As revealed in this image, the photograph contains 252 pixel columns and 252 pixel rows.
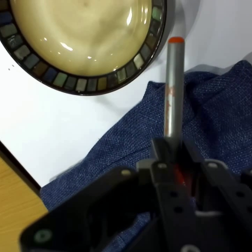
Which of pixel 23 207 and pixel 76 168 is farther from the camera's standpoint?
pixel 23 207

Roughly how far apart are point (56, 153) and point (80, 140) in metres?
0.063

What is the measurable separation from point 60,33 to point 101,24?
5.5 centimetres

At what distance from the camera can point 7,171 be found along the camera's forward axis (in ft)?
1.662

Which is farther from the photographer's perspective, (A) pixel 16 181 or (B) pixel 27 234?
(A) pixel 16 181

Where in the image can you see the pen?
(175,87)

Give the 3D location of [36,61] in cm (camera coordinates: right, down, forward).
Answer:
(-11.3, -8.1, 32.4)

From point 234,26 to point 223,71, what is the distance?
0.059 meters

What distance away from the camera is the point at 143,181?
12.3cm

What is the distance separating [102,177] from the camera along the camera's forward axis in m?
0.118

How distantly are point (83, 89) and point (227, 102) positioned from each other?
0.183m

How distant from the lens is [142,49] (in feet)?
1.010

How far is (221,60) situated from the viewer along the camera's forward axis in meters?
0.347

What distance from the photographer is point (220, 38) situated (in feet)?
1.092

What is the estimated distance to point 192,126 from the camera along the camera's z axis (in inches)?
13.52

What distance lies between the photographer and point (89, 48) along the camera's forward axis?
0.341 m

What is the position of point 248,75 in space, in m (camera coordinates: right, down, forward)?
(0.146, -0.060, 0.308)

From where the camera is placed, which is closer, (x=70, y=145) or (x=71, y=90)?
(x=71, y=90)
